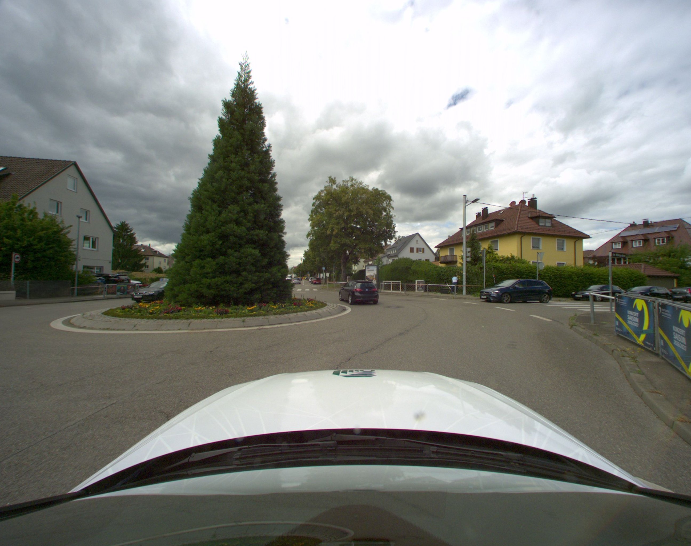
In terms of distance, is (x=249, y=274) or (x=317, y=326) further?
(x=249, y=274)

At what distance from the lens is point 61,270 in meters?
19.3

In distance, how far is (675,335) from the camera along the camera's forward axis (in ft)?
20.2

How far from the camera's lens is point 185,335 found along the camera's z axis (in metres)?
6.88

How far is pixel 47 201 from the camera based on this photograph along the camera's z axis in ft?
75.8

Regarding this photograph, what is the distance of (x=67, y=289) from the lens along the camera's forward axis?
63.9ft

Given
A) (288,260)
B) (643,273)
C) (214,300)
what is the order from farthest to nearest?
(643,273) > (288,260) > (214,300)

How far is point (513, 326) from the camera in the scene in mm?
8046

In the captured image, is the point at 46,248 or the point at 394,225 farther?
the point at 394,225

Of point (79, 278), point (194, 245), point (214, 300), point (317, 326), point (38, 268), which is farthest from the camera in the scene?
point (79, 278)

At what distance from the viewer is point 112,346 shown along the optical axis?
579cm

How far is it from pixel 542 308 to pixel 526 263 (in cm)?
1370

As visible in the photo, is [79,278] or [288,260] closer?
[288,260]

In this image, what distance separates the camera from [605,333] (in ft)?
21.0

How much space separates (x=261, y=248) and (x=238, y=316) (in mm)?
4212

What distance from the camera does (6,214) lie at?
1759cm

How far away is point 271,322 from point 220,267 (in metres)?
4.54

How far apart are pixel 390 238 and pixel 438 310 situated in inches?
1027

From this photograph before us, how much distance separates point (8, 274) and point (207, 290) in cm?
1865

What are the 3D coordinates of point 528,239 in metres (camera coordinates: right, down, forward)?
(20.56, -3.68, 29.87)

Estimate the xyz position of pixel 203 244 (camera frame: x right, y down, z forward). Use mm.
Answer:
(-6014, -1092, 10554)

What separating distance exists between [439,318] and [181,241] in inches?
458

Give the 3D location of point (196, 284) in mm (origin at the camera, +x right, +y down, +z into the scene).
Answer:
(-6296, 537, 10603)
